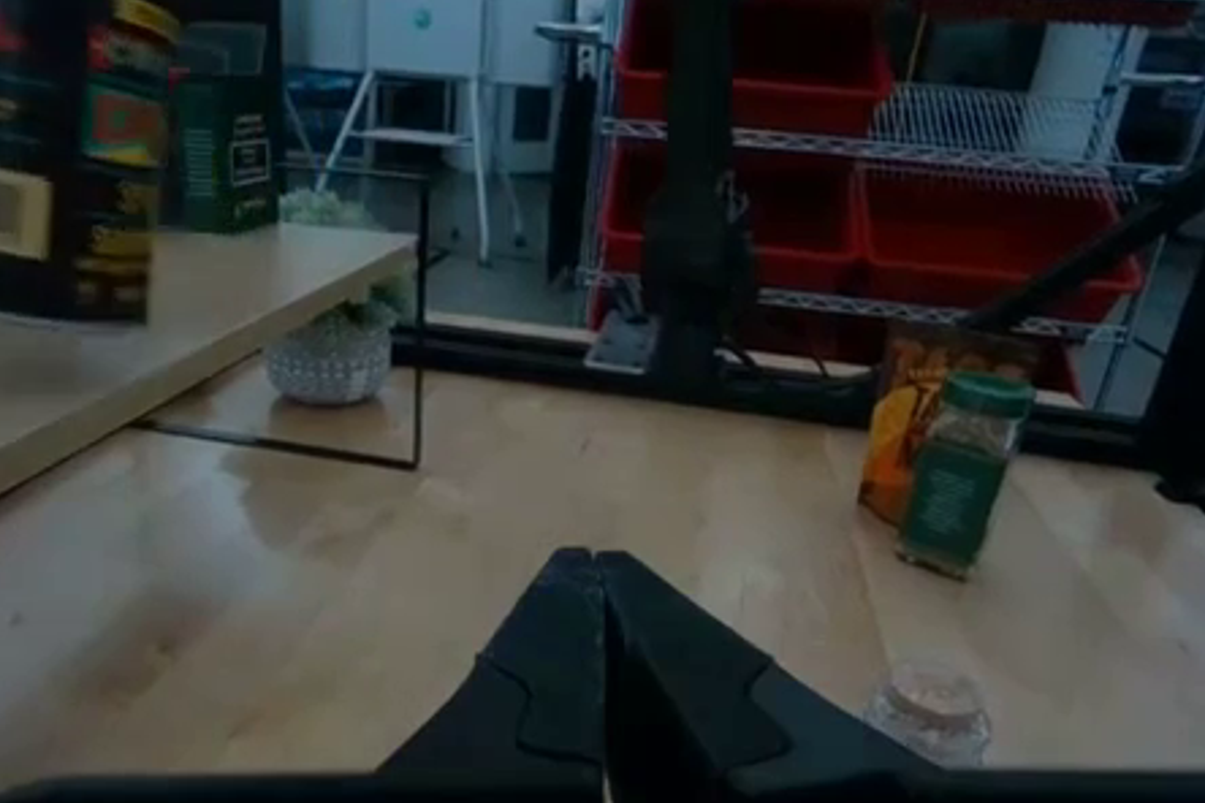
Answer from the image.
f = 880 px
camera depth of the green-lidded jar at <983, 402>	454 millimetres
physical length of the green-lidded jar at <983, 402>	109 millimetres
